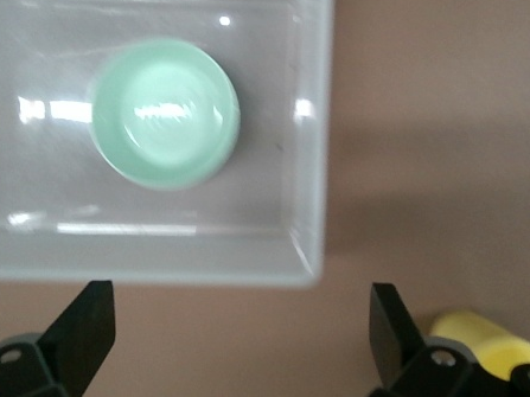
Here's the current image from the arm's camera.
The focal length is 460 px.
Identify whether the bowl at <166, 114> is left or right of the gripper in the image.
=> left
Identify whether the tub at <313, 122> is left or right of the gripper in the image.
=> right
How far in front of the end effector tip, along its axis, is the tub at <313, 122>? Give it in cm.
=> 18.5 cm
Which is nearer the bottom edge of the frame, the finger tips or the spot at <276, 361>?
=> the spot at <276, 361>
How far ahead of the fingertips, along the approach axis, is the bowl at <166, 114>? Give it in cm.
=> 25.6 cm
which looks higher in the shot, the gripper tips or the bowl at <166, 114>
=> the bowl at <166, 114>
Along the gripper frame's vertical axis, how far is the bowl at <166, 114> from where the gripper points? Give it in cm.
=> 6.2 cm up
